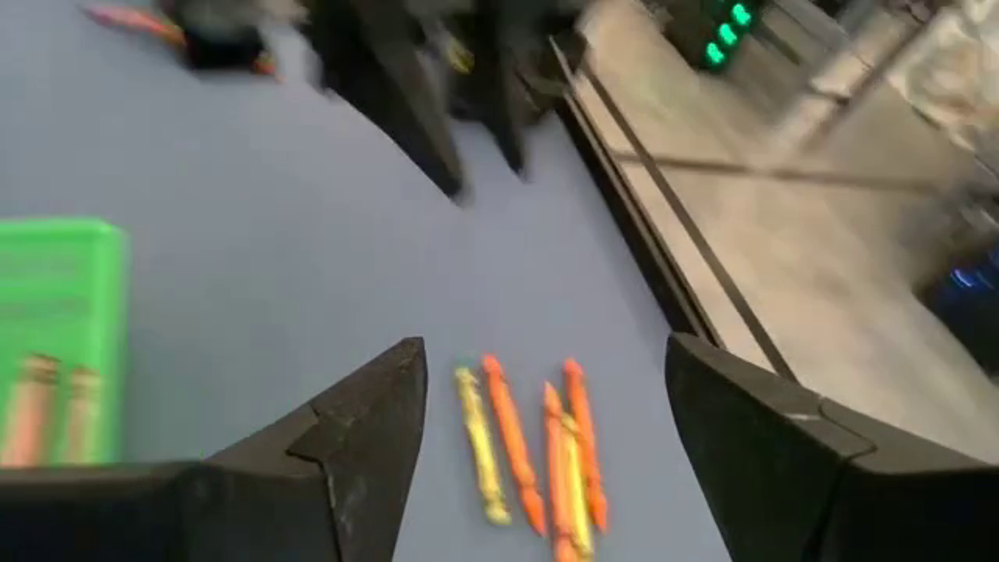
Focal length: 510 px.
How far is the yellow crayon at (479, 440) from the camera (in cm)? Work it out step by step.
Real size ≈ 8.1 cm
Edge pixels: (461, 367), (500, 523)
Apparent size = √((500 - 461)² + (523 - 367)²) = 161 px
Depth = focal length × real size / apparent size = 510 × 8.1 / 161 = 25.7 cm
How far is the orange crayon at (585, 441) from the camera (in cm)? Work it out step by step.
Real size ≈ 9.5 cm
Edge pixels: (571, 359), (602, 531)
Apparent size = √((602 - 571)² + (531 - 359)²) = 175 px
Depth = focal length × real size / apparent size = 510 × 9.5 / 175 = 27.7 cm
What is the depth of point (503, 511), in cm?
23.6
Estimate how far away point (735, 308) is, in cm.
173.5
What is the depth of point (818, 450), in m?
0.062
